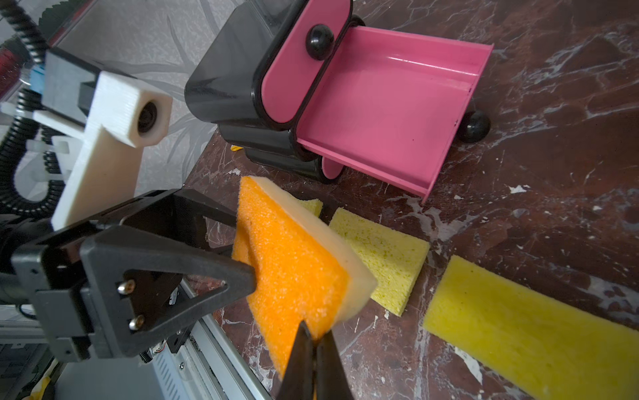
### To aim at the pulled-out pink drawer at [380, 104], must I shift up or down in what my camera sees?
up

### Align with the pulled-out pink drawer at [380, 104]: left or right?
right

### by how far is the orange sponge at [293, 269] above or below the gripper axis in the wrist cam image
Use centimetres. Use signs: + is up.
1.9

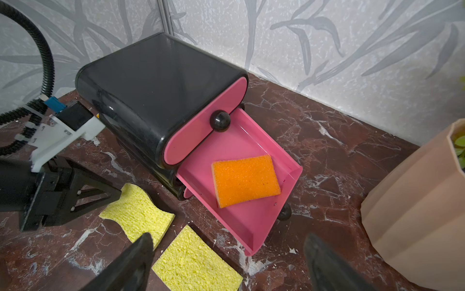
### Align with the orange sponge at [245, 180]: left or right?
right

